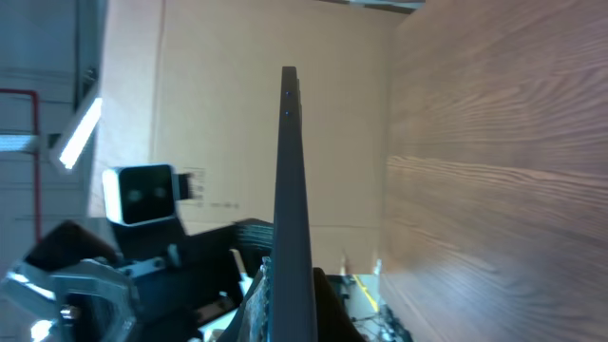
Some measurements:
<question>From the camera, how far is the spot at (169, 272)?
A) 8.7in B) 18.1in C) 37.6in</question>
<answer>A) 8.7in</answer>
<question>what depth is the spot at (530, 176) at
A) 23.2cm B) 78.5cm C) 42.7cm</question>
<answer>C) 42.7cm</answer>
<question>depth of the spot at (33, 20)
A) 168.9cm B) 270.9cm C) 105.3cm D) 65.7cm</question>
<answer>B) 270.9cm</answer>
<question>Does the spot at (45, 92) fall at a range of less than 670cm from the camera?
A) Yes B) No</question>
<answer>A) Yes</answer>
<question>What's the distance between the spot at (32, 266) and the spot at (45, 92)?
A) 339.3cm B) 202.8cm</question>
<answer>A) 339.3cm</answer>
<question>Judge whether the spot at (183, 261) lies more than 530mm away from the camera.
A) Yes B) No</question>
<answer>B) No</answer>
